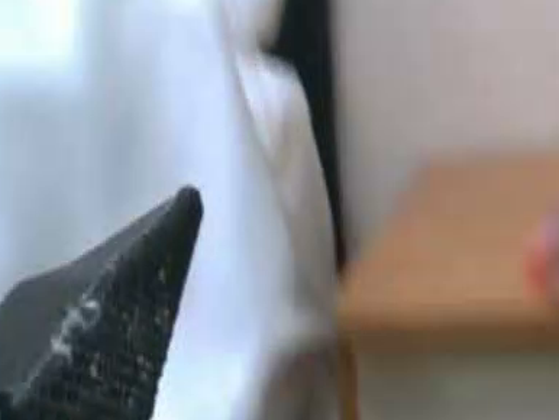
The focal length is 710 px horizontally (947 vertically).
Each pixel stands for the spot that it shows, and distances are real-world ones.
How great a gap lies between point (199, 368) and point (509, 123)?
0.564 metres

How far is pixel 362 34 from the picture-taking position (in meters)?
0.735

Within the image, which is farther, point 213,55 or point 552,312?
point 552,312

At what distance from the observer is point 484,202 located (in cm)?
56.8

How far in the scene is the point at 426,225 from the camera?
1.797ft

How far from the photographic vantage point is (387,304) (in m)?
0.432

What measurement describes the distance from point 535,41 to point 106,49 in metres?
0.573

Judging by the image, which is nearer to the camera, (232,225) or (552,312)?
(232,225)

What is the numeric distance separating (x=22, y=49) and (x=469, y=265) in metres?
0.335

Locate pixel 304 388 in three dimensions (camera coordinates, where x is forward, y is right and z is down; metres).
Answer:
(0.561, 0.022, 0.103)

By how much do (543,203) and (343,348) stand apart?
0.633ft

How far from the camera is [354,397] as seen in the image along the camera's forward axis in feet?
1.508

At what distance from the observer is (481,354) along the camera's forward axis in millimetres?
423

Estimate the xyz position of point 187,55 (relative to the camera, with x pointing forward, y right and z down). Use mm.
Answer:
(202, -24, -32)

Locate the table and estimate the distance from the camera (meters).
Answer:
(446, 248), 0.494 meters

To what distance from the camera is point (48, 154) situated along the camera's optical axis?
190mm

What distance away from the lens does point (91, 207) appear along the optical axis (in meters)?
0.195
